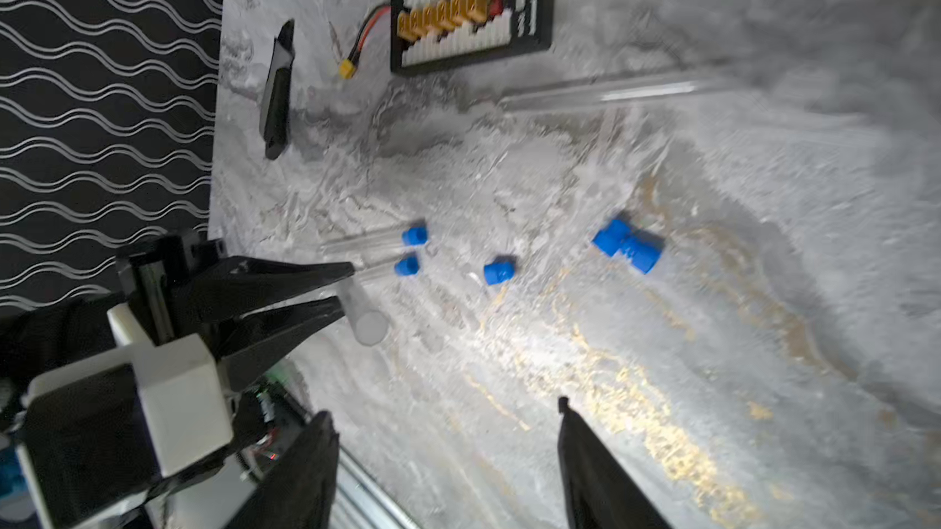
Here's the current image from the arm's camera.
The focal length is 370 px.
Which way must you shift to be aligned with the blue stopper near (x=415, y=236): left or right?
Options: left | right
left
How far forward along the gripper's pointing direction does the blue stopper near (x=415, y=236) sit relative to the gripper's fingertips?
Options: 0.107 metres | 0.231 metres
0.231 metres
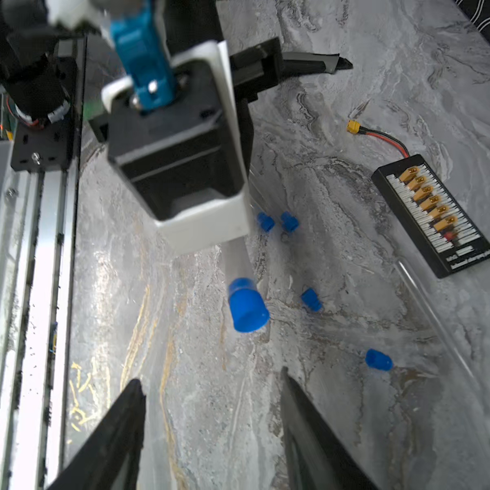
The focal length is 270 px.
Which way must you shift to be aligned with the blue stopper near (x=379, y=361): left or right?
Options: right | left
right
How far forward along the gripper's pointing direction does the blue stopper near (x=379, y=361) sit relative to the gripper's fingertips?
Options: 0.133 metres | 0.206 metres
0.133 metres
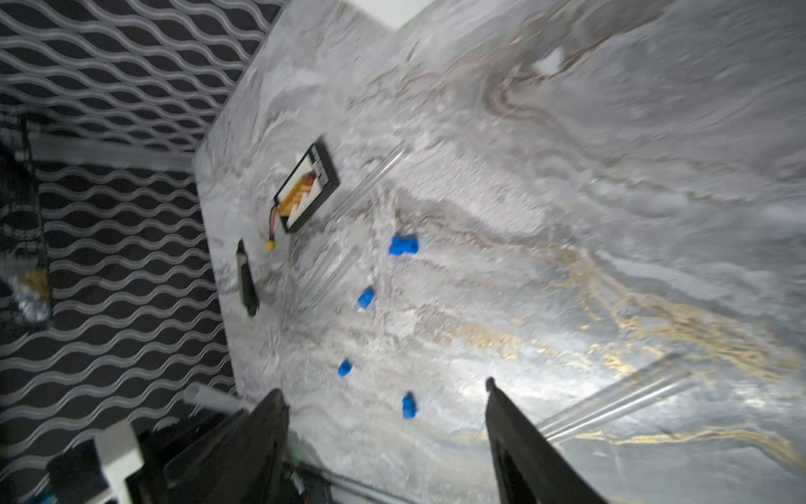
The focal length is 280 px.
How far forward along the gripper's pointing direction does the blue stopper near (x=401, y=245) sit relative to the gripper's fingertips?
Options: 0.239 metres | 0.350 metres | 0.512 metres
0.239 metres
